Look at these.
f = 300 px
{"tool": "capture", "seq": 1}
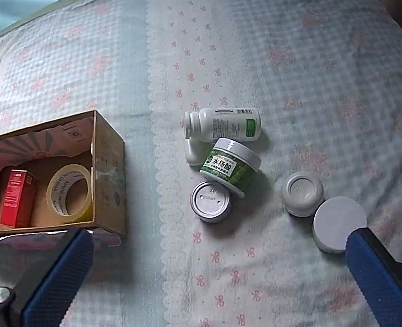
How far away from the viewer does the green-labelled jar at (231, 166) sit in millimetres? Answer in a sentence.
The image puts the green-labelled jar at (231, 166) at a depth of 375 mm.
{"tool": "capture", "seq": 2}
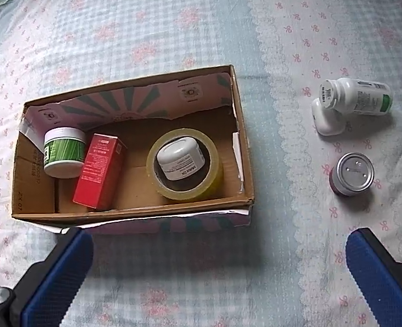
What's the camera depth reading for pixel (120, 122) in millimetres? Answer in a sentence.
The z-distance from the camera to pixel (120, 122) is 455 mm.
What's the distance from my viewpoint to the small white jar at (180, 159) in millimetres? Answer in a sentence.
The distance from the camera to the small white jar at (180, 159) comes out to 363 mm.
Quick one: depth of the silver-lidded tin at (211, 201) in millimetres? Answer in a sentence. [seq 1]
Along the camera's viewing axis, the silver-lidded tin at (211, 201) is 392 mm out.
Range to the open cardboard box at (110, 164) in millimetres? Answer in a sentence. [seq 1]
The distance between the lens and the open cardboard box at (110, 164) is 424 mm.
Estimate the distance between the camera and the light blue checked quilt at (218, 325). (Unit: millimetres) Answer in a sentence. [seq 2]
The distance from the camera to the light blue checked quilt at (218, 325) is 348 mm.
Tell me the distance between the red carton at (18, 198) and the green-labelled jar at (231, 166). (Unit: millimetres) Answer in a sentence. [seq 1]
The green-labelled jar at (231, 166) lies at a distance from the red carton at (18, 198) of about 372 mm.
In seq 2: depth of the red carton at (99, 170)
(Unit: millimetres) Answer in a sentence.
Seen from the camera, the red carton at (99, 170) lies at a depth of 399 mm.
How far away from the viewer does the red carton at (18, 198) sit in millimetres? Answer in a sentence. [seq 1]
Looking through the camera, the red carton at (18, 198) is about 454 mm away.
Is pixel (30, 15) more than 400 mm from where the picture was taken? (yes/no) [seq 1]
yes
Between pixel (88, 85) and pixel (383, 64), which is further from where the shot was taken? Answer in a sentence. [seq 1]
Between pixel (88, 85) and pixel (383, 64), the one that lies farther from the camera is pixel (88, 85).
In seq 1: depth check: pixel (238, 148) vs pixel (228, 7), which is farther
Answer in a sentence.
Between pixel (238, 148) and pixel (228, 7), the one lying at greater depth is pixel (228, 7).
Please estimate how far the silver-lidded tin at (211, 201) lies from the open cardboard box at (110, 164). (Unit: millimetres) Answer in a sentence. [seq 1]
The real-world distance between the silver-lidded tin at (211, 201) and the open cardboard box at (110, 164) is approximately 156 mm.
